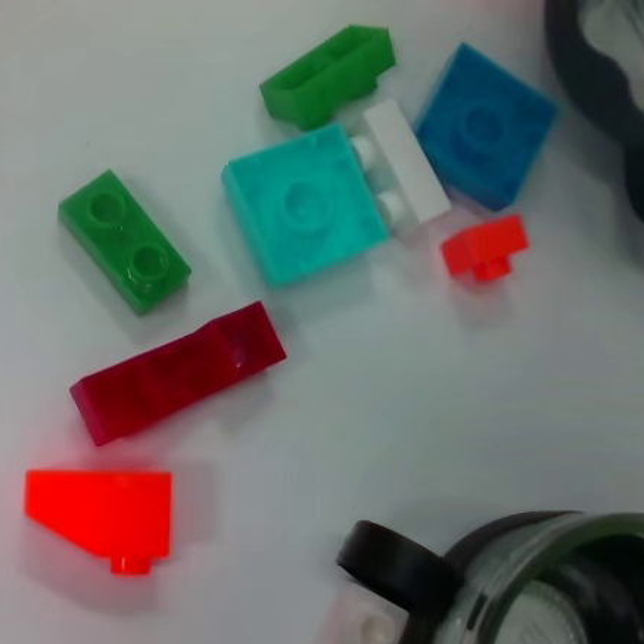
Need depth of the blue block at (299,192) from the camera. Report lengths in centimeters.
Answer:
21.7 centimeters
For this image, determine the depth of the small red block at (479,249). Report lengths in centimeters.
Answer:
22.1 centimeters
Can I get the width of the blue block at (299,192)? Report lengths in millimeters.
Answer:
33 millimeters
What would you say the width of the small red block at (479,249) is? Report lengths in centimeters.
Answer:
2.0 centimeters
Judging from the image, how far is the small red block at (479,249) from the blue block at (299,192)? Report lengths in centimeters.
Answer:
4.7 centimeters
